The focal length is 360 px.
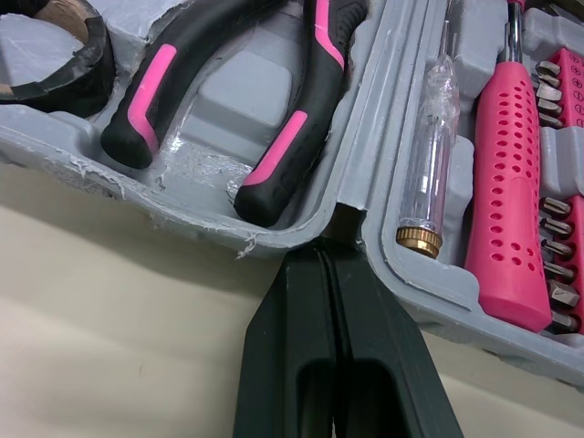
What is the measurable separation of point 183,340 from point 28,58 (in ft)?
0.271

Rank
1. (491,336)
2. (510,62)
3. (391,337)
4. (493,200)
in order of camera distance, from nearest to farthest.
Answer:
1. (391,337)
2. (491,336)
3. (493,200)
4. (510,62)

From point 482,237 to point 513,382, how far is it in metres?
0.042

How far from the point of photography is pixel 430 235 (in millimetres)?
92

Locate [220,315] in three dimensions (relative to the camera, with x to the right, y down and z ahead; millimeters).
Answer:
(-18, 25, 93)

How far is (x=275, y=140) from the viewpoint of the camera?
9.2 cm

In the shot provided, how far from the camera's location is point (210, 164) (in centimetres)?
9.9

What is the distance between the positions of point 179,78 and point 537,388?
0.434 feet

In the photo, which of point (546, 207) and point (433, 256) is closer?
point (433, 256)

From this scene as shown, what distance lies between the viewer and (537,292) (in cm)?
9.0

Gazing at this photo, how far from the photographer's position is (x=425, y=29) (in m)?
0.125

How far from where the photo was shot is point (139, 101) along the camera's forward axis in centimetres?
8.3

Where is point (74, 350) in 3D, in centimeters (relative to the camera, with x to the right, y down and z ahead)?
(-5.2, 3.2, 8.5)

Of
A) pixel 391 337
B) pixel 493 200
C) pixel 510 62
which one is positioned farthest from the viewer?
pixel 510 62

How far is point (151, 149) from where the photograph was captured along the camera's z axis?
0.285ft

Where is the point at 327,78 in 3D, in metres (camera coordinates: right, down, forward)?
(0.010, -0.039, 0.100)

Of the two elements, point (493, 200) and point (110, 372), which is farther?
point (493, 200)

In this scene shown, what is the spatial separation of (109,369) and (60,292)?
23 mm

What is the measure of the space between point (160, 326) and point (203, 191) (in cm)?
3.6

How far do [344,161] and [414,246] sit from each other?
0.092ft

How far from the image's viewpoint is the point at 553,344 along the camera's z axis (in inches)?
3.51

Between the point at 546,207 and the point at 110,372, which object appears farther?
the point at 546,207

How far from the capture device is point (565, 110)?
0.451ft
